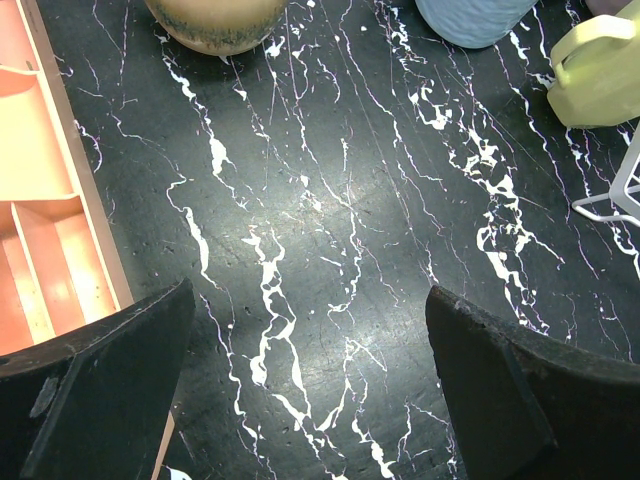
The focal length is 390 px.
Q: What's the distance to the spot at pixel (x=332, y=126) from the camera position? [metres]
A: Roughly 0.318 m.
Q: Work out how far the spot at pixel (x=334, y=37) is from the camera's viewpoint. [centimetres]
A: Roughly 32.7 cm.
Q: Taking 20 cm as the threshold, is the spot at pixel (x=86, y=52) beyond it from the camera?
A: Yes.
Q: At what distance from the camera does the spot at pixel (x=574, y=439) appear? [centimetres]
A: Roughly 6.4 cm.
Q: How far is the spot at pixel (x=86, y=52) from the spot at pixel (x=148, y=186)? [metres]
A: Roughly 0.109 m.
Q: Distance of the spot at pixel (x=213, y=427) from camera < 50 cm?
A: Yes.
